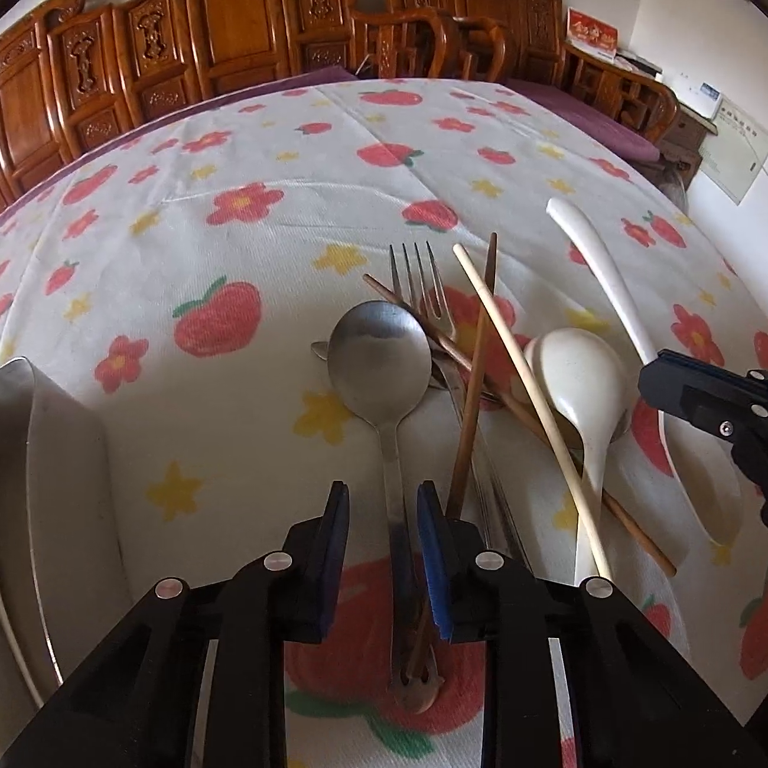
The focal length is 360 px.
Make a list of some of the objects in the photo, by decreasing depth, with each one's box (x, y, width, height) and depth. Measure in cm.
metal spoon: [327, 301, 104, 399]; 14.8 cm
wooden chopstick: [363, 274, 313, 303]; 14.6 cm
white spoon: [526, 328, 102, 257]; 13.4 cm
wooden chopstick: [445, 232, 52, 287]; 13.2 cm
metal fork: [389, 241, 141, 327]; 12.8 cm

